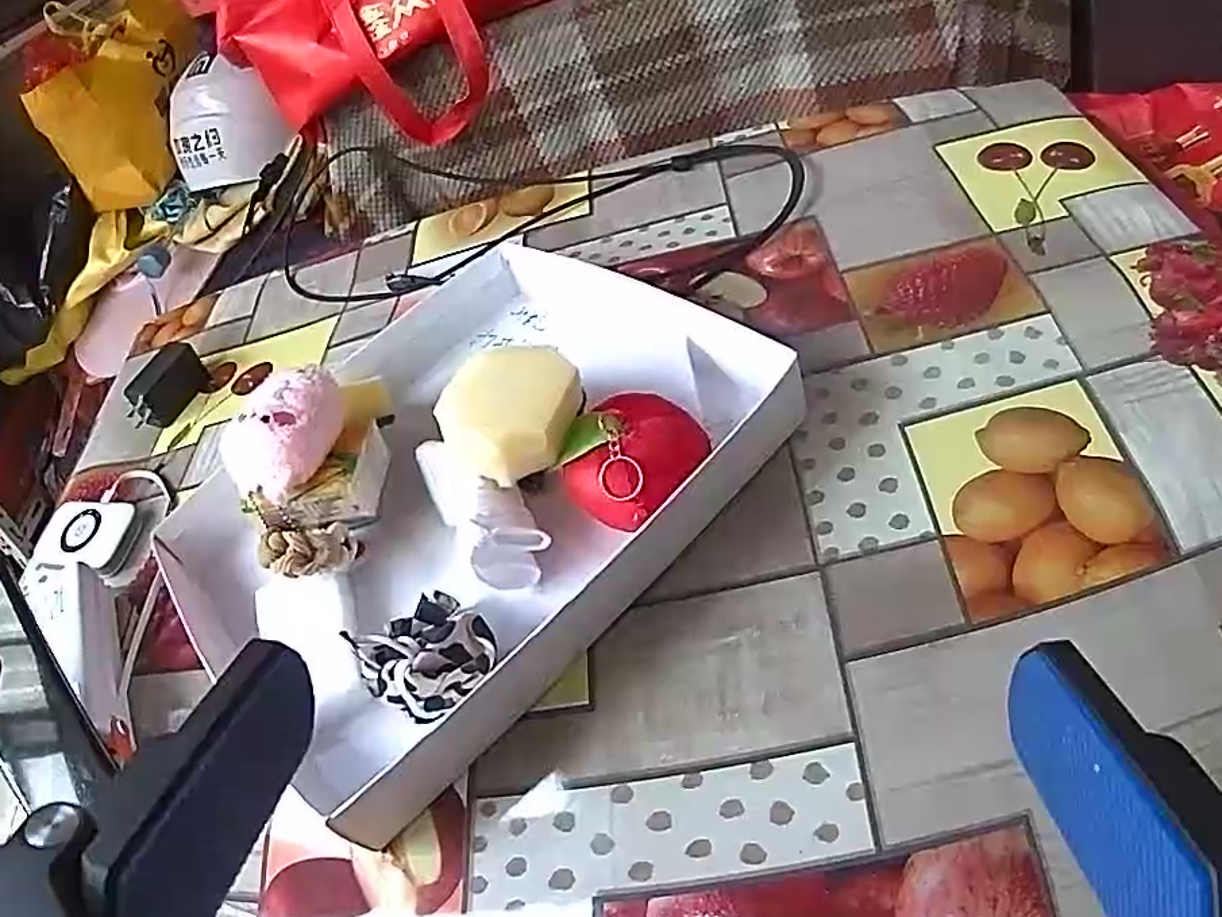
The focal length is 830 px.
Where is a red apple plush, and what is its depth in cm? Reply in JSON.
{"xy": [638, 459], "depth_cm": 36.0}
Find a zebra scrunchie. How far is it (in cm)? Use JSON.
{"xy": [421, 655], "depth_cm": 32.2}
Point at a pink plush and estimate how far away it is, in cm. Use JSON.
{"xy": [286, 423], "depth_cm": 37.1}
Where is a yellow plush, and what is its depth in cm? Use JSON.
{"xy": [509, 416], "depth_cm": 36.5}
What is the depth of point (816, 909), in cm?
24.7
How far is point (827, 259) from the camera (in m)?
0.510
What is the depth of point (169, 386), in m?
0.585
